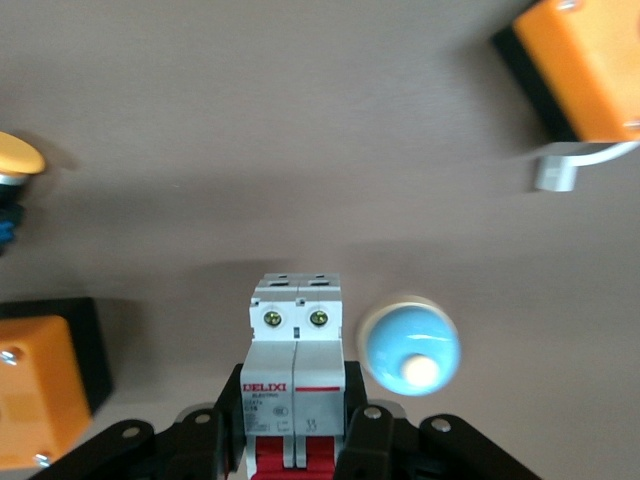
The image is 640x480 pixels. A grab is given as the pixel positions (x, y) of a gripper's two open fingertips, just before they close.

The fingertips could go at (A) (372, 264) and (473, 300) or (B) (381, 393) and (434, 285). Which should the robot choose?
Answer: B

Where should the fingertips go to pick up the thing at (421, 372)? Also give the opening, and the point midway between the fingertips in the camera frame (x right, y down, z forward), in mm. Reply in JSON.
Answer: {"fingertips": [[346, 364], [465, 315]], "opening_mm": 85, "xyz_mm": [55, 66, 258]}

